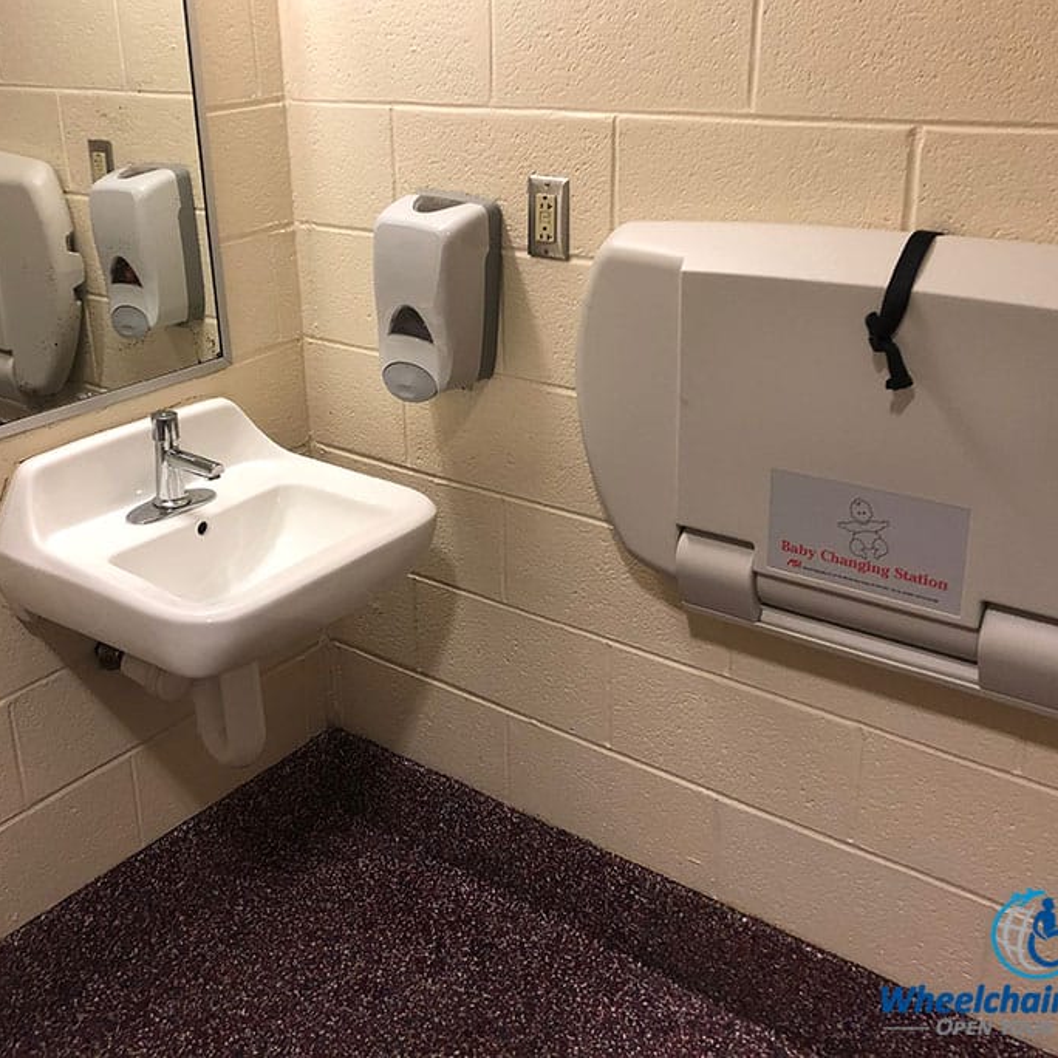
How distant is the white porcelain sink at <204, 551> from the surface at <673, 715>, in m? No need to be exact. Digits only. -> 0.6
how far apart the surface at <399, 231> and the changing station label at <868, 540>
Measure in m. No need to be exact. Digits only. -> 0.7
Which has the larger depth value, the white porcelain sink or the black safety strap? -> white porcelain sink
does the changing station label sit further than 0.91 m away from the lens -> yes
Depth difference? the surface at <399, 231> vs. the surface at <1041, 419>. Measure in m. No need to be exact. Digits only. -> 0.4
Is the surface at <992, 255> or is the surface at <673, 715> the farther one from the camera? -> surface at <673, 715>
